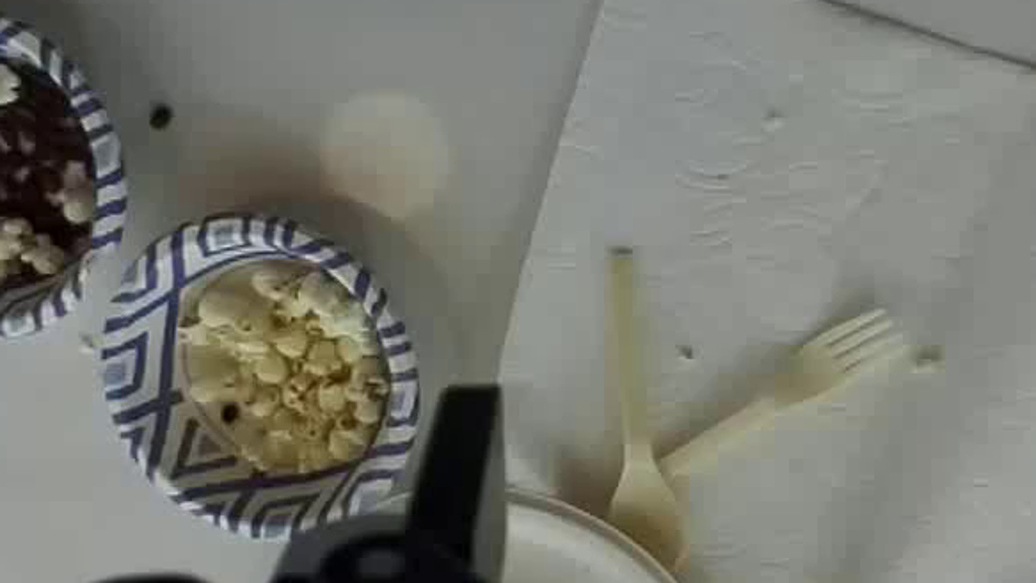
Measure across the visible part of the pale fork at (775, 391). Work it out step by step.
Actual span ≈ 10.2 cm
Edge pixels: (689, 439), (895, 327)
Span in pixels = √((895 - 689)² + (439 - 327)²) = 234 px
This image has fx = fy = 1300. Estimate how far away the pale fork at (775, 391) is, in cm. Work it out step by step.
Distance from the camera = focal length · actual span / span in pixels = 1300 · 10.2 / 234 = 56.7 cm
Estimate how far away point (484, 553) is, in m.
0.139
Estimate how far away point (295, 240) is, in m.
0.552
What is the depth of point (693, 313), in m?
0.560
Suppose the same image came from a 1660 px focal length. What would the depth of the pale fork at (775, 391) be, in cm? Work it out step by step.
Distance from the camera = focal length · actual span / span in pixels = 1660 · 10.2 / 234 = 72.4 cm
